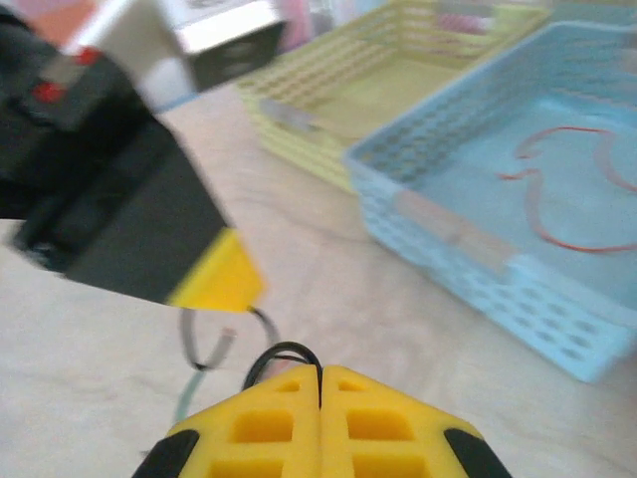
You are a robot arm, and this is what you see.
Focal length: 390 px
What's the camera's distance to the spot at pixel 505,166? approx. 36.6 centimeters
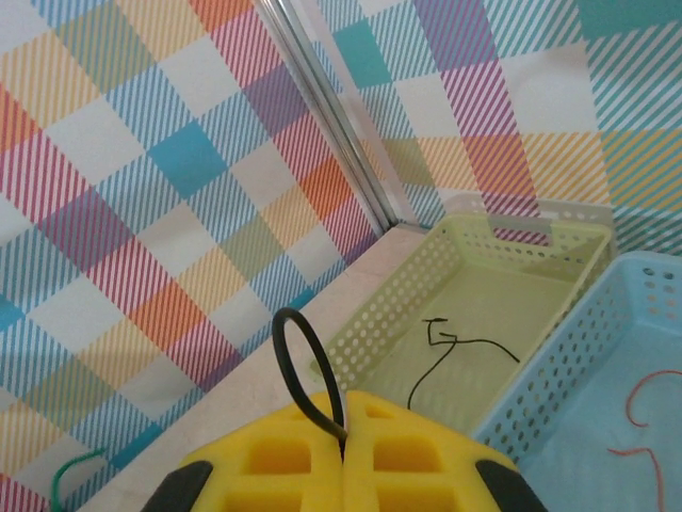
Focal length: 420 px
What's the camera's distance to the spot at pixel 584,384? approx. 38.0 centimeters
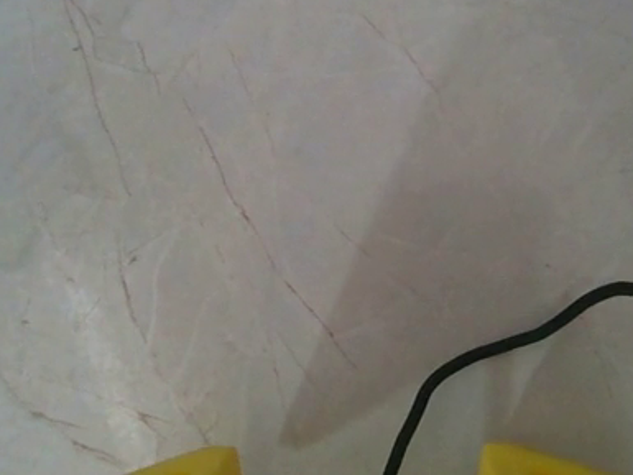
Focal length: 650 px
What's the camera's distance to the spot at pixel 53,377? approx. 10.6 centimeters
